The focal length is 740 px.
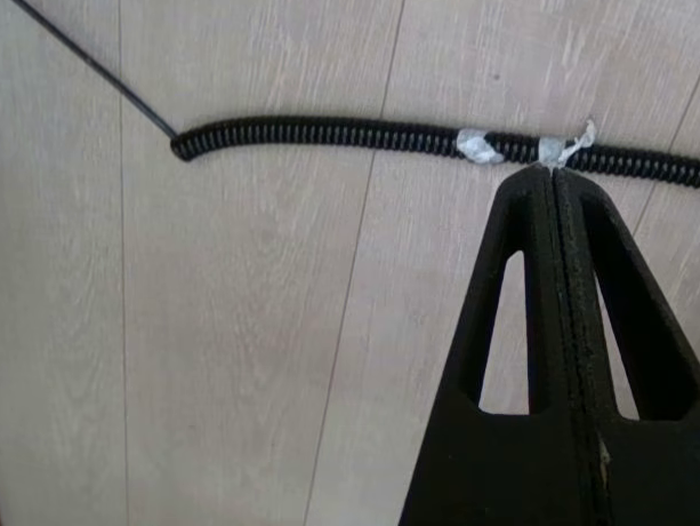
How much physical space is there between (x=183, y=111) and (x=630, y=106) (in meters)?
0.346

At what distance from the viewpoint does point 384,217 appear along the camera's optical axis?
1.983 feet

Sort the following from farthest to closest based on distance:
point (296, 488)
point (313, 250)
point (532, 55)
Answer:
point (296, 488) > point (313, 250) > point (532, 55)

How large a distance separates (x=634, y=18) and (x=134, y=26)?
36.9 cm

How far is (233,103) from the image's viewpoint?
59.6cm

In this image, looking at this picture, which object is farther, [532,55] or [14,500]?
[14,500]

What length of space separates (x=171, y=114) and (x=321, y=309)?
0.205 meters

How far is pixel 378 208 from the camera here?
60.0 cm

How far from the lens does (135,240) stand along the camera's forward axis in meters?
0.713

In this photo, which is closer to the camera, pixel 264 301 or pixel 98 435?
pixel 264 301

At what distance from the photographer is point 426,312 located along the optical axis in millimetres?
644

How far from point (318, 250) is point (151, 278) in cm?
17.8

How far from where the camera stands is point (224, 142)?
601 mm

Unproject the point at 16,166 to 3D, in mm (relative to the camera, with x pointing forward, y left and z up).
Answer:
(712, 289, 87)

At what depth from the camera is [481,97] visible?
0.521m

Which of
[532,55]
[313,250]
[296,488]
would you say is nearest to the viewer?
[532,55]

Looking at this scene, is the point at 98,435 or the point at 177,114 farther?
the point at 98,435

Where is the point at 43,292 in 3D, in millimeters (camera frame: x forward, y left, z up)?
(793, 294, -27)

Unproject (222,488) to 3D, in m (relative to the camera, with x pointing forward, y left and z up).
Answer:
(0.879, 0.138, -0.249)

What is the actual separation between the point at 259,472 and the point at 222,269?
264 millimetres

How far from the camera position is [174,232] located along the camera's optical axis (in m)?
0.692

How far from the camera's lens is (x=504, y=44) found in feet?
1.626
